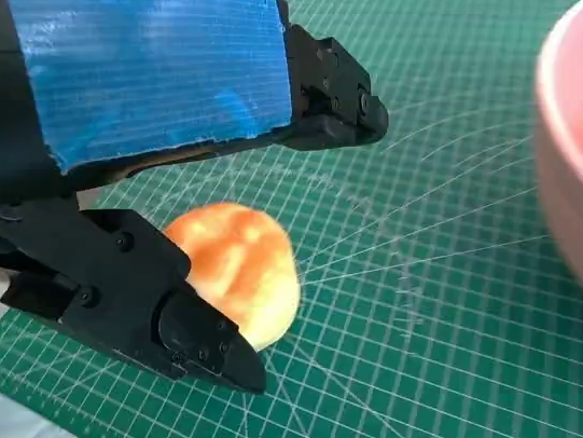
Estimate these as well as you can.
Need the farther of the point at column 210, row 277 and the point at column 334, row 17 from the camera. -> point at column 334, row 17
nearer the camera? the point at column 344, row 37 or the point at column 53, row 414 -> point at column 53, row 414
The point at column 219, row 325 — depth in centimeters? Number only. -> 10.3
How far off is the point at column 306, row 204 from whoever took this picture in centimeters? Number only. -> 24.8
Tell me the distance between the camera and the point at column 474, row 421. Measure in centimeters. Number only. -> 17.3
